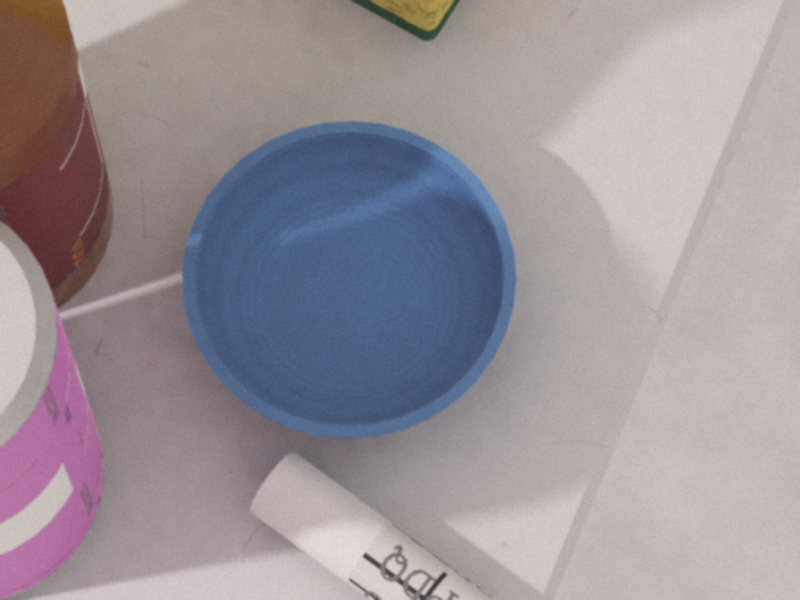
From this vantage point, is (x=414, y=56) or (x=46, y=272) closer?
(x=46, y=272)

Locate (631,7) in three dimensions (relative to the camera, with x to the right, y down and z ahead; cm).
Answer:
(6.1, -7.7, 81.1)

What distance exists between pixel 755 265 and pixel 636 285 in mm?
985

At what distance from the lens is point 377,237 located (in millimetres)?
786

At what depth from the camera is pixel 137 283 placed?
78.7cm

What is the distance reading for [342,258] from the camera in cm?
78.5

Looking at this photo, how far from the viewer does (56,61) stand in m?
0.685

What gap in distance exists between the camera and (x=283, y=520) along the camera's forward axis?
75.2cm

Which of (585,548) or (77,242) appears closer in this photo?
(77,242)

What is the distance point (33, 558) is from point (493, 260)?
0.137 meters

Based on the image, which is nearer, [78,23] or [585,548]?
[78,23]

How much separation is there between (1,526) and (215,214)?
0.111 meters

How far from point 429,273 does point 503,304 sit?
3.1cm

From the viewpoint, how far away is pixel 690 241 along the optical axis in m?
0.792

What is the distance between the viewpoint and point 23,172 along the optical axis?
69.5 centimetres

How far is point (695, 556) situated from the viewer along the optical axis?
1707mm

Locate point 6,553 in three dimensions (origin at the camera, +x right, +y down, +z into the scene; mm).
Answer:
(-92, 59, 720)
